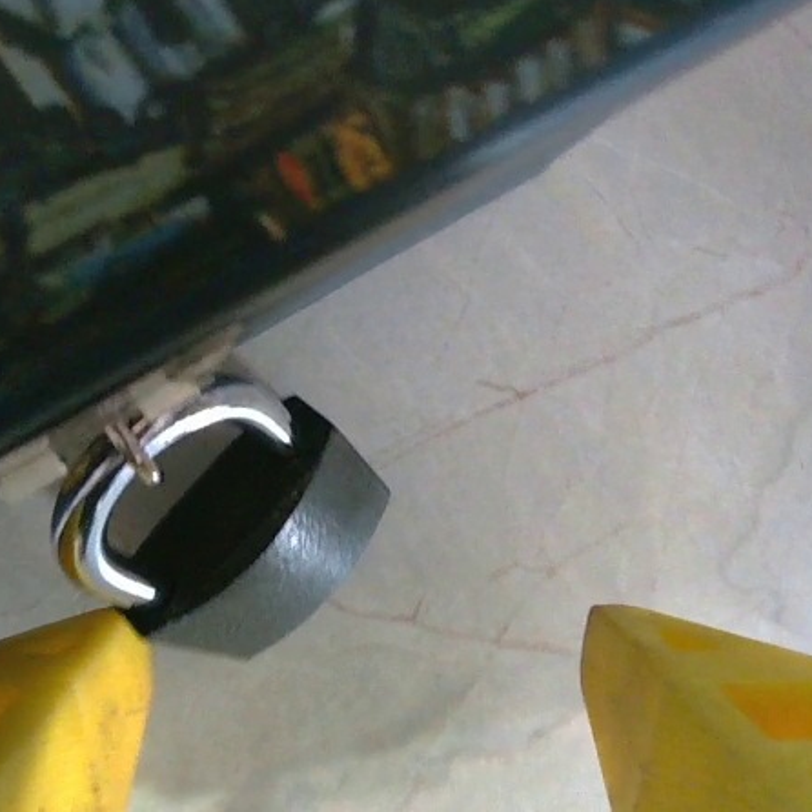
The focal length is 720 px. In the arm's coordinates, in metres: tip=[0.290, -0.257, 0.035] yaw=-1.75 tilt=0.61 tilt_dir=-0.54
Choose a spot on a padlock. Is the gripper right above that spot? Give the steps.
Padlock: at (224, 528)
Going straight down, the gripper lands at: (338, 619)
Offset right in the picture: about -0.018 m
Offset up in the picture: about 0.016 m
Picture right, in the arm's axes = (cos(yaw), sin(yaw)) = (cos(-1.75), sin(-1.75)) = (-0.178, -0.984)
Picture up, in the arm's axes = (-sin(yaw), cos(yaw)) = (0.984, -0.178)
Move = offset right * picture right + offset up * picture up = -0.018 * (-0.178, -0.984) + 0.016 * (0.984, -0.178) = (0.019, 0.015) m
New position = tip + move = (0.290, -0.257) + (0.019, 0.015) = (0.309, -0.242) m
Length of the move = sqrt(0.019^2 + 0.015^2) = 0.024 m
Lined up (within 0.02 m)? 0.024 >= 0.02, so no
